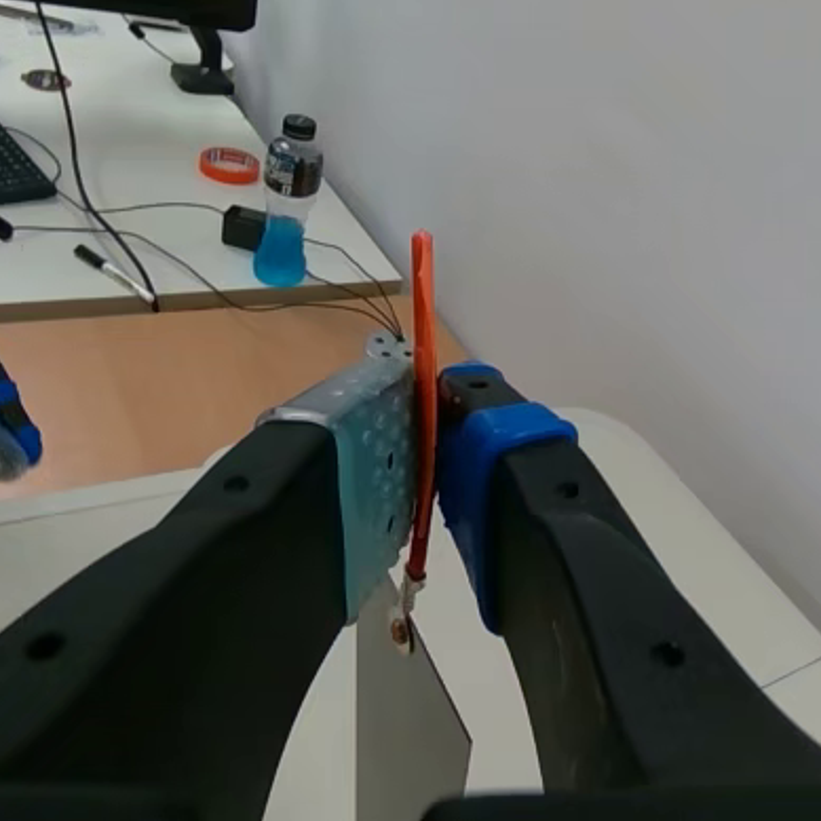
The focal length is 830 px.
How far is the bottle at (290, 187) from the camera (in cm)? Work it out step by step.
Real span ≈ 22.1 cm
Opposite edges: (274, 285), (302, 117)
Apparent span = √((302 - 274)² + (285 - 117)²) = 170 px
Distance = focal length × real span / apparent span = 830 × 22.1 / 170 = 107.9 cm
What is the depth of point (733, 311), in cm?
75.1
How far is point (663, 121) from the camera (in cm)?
78.5
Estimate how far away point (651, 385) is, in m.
0.843
